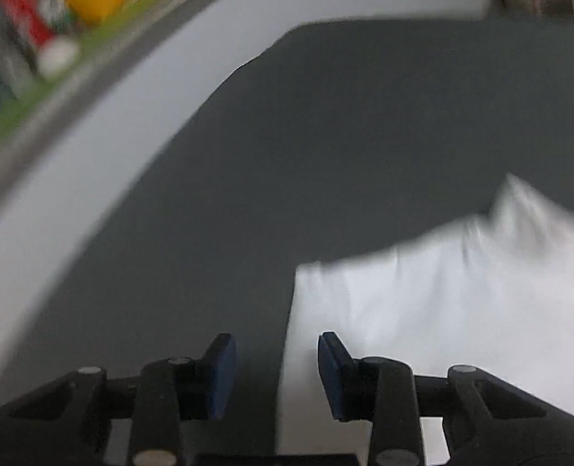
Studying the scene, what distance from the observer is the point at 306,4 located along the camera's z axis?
24.22 inches

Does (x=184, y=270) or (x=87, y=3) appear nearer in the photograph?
(x=184, y=270)

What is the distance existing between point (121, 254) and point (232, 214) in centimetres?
12.0

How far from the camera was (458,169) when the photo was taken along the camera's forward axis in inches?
9.91

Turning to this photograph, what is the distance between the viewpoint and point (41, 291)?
1.393ft

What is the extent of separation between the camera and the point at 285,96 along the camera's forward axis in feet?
1.341

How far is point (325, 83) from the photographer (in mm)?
392

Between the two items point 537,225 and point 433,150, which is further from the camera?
point 433,150

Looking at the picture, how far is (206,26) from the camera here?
0.502 m

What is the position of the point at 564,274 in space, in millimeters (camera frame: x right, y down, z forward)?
(140, 20, 175)

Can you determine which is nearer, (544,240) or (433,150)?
(544,240)

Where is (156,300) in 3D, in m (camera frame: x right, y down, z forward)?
(-0.099, 0.050, 0.301)

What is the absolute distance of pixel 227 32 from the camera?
52.6 cm

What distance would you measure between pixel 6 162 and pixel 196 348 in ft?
0.997

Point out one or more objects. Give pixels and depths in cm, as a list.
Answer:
- pale curved ledge (92,172): 44.3 cm

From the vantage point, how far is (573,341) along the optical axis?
0.154 m

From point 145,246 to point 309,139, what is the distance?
0.169m

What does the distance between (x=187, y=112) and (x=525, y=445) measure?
0.526 meters
